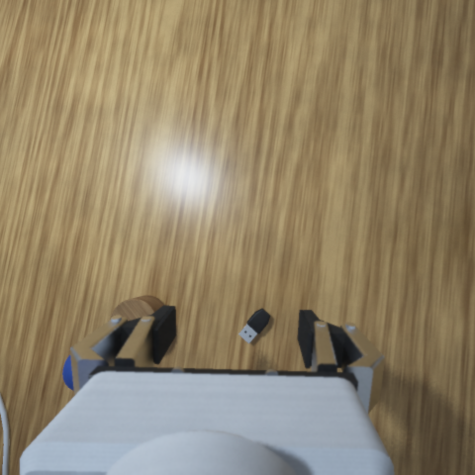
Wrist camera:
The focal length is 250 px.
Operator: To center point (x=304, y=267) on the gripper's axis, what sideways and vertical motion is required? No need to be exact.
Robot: 0.05 m to the right, 0.01 m up
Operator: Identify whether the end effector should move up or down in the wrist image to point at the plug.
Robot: down
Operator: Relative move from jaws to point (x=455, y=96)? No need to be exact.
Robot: 0.19 m to the right, 0.16 m up, 0.09 m forward
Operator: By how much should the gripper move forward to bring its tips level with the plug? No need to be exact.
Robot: 0.06 m
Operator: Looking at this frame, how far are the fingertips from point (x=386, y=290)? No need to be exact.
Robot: 0.13 m
